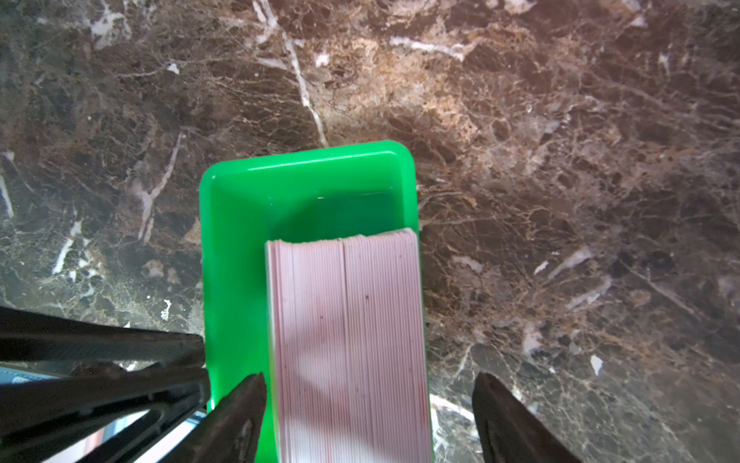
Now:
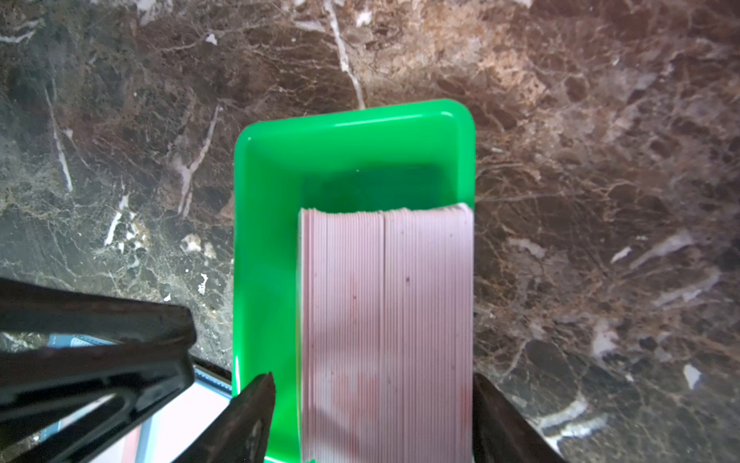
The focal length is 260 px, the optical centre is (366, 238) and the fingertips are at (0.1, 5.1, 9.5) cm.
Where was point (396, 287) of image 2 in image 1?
[358, 305]
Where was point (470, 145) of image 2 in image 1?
[412, 180]
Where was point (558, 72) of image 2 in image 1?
[486, 116]
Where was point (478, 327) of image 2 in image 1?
[430, 335]
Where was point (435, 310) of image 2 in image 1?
[392, 322]
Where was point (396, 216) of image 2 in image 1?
[354, 242]
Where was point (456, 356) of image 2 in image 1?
[412, 360]
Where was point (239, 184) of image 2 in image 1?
[205, 217]
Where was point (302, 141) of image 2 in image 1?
[265, 175]
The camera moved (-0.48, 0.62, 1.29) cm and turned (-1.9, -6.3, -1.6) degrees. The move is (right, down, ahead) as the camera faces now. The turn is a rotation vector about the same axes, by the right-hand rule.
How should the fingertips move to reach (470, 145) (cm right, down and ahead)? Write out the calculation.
Same point in image 1: (412, 180)
Lens distortion: small
Without the rotation = (412, 180) rotated by (1.9, 6.3, 1.6) degrees = (444, 171)
Disparity in x = 444 - 470 = -26 px
Pixels from centre = 444 - 366 = 78 px
Depth = (focal length × move right - pixels from centre × move ahead) / disparity = (260 × (-0.48) - 78 × 1.29) / (-26) = (-124.8 - 100.62) / (-26) = -225.42 / (-26) = 8.7 cm
Right of the camera ≈ 3.5 cm
Down from the camera ≈ -2.9 cm
Offset = (right, down, depth) - fingertips = (3.5, -2.9, 8.7) - (0.1, 5.1, 9.5) = (3.4, -8.0, -0.8) cm
Would closing now pinch that exact spot? no
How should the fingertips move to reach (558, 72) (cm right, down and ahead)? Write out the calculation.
Same point in image 1: (486, 116)
Lens distortion: small
Without the rotation = (486, 116) rotated by (1.9, 6.3, 1.6) degrees = (529, 101)
Disparity in x = 529 - 558 = -29 px
Pixels from centre = 529 - 366 = 163 px
Depth = (focal length × move right - pixels from centre × move ahead) / disparity = (260 × (-0.48) - 163 × 1.29) / (-29) = (-124.8 - 210.27) / (-29) = -335.07 / (-29) = 11.6 cm
Right of the camera ≈ 8.6 cm
Down from the camera ≈ -6.9 cm
Offset = (right, down, depth) - fingertips = (8.6, -6.9, 11.6) - (0.1, 5.1, 9.5) = (8.5, -12.0, 2.1) cm
Would closing now pinch that exact spot? no
